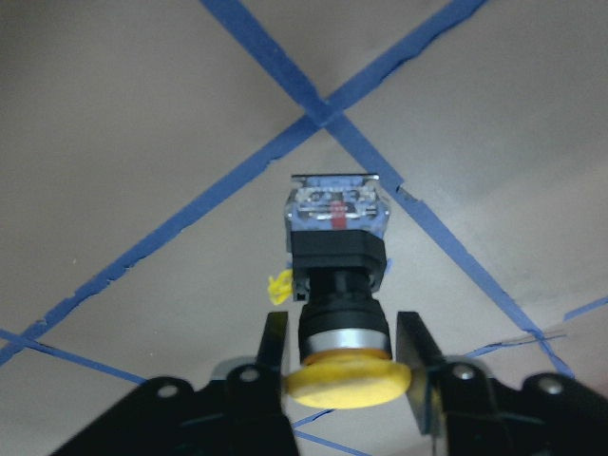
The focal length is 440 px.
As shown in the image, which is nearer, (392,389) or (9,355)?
(392,389)

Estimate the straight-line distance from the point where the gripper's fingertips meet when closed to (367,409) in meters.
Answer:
0.263

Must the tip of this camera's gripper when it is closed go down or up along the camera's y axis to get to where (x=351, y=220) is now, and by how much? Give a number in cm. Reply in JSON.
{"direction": "up", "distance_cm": 4.1}

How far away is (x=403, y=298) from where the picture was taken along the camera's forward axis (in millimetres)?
267

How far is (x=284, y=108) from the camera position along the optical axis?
0.168 meters

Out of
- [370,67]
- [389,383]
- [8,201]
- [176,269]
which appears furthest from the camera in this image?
[176,269]

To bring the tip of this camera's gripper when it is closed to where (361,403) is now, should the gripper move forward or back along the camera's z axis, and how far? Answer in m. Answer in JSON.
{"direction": "back", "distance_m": 0.022}

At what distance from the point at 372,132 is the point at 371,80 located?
0.075 feet

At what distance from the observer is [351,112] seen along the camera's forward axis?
0.564ft

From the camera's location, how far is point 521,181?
20.6 centimetres

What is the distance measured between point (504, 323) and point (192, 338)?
20.5cm

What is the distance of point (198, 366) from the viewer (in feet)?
0.991

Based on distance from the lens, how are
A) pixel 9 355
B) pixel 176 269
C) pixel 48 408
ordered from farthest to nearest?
pixel 48 408, pixel 9 355, pixel 176 269

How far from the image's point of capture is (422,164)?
194 mm

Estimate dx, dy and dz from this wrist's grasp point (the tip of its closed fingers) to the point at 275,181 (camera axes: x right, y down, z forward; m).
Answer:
(-0.027, -0.058, 0.035)

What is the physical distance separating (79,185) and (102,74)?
0.056m

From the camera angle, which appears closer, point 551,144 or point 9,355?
point 551,144

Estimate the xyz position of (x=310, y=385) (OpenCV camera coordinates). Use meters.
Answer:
(0.000, 0.045, 0.127)

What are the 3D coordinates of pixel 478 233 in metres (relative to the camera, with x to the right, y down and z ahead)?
(0.086, 0.003, 0.229)

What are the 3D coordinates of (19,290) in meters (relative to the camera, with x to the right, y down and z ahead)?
(-0.155, 0.034, 0.235)

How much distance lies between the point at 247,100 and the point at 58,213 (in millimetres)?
104

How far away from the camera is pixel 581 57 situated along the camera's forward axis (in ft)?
0.536

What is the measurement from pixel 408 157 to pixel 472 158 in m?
0.029

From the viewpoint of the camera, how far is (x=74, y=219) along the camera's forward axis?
0.202 meters

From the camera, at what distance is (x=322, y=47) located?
5.99 inches

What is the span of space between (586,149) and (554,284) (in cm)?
10.4

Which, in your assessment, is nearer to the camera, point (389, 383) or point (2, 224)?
point (389, 383)
